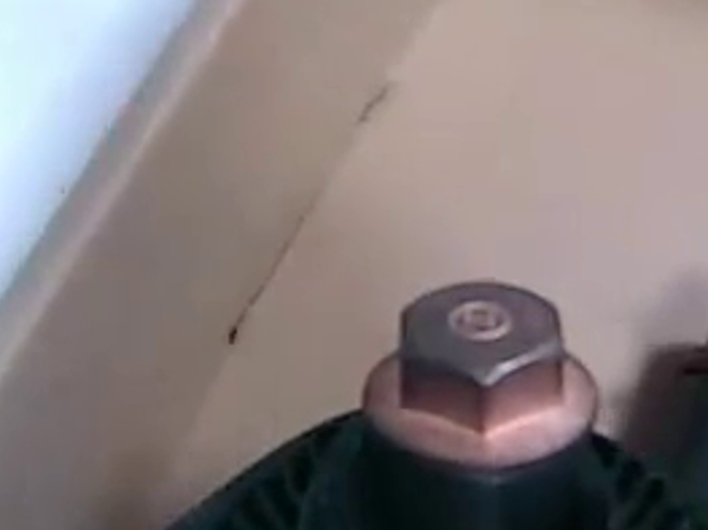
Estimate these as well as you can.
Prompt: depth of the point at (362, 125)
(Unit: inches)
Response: Around 7.6 inches

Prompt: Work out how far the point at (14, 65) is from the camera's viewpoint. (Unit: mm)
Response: Around 204 millimetres

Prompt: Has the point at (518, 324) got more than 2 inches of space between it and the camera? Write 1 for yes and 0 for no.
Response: 1

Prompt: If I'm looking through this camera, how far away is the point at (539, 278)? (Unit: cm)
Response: Around 17.7 centimetres

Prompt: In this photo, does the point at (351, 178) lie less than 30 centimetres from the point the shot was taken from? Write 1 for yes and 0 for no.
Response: 1

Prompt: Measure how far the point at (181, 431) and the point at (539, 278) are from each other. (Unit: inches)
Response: Around 2.2 inches

